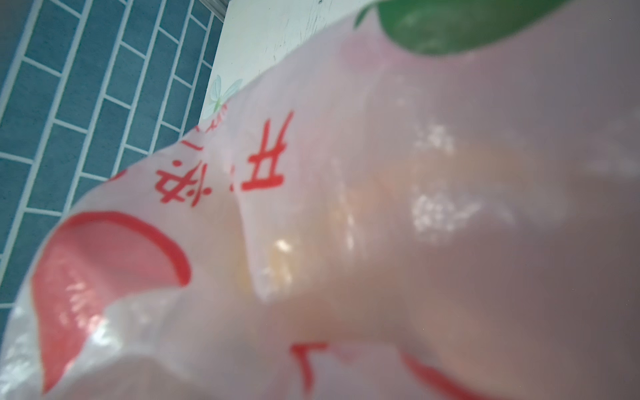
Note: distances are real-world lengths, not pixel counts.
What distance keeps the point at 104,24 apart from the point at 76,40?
48 millimetres

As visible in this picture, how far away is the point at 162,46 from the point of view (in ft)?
1.384

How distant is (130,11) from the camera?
381 millimetres

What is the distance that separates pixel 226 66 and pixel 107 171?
269 mm

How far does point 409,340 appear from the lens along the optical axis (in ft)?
0.284

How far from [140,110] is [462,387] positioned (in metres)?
0.547

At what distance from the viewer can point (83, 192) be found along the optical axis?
0.355 meters

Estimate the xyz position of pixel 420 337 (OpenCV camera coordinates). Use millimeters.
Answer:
(37, 46, 86)

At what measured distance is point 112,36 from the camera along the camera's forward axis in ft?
1.201

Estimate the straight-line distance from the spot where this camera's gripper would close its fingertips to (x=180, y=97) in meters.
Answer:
0.528

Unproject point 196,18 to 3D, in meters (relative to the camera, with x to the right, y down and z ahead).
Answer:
(-0.265, -0.369, 0.464)

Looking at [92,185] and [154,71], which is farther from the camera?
[154,71]

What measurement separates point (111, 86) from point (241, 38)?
0.748 feet

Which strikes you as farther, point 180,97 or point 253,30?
point 180,97

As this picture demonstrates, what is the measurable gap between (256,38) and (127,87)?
0.237m

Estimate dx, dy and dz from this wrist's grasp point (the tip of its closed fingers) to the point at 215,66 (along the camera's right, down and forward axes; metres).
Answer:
(-0.220, -0.318, 0.359)

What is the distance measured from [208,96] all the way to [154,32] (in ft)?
0.418

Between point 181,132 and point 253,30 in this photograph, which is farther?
point 181,132

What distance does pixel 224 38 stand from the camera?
1.484ft

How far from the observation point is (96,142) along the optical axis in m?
0.362

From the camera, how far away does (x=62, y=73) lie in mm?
328

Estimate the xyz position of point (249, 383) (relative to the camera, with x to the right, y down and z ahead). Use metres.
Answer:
(-0.022, 0.048, 0.066)

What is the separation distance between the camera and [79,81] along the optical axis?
1.120ft
